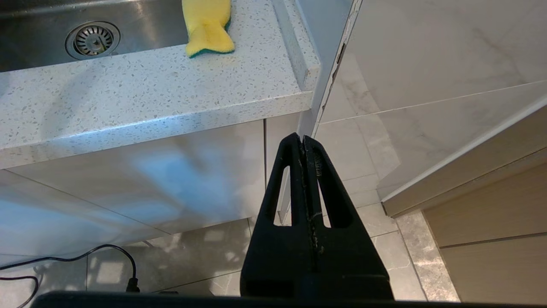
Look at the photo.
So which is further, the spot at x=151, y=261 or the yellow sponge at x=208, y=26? the spot at x=151, y=261
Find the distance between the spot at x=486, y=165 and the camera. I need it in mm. 601 mm
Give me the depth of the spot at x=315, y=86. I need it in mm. 302 mm
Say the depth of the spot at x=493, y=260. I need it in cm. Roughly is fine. 74 cm
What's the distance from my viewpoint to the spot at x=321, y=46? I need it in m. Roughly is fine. 0.27 m
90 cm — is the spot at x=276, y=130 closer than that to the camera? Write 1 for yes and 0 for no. 1
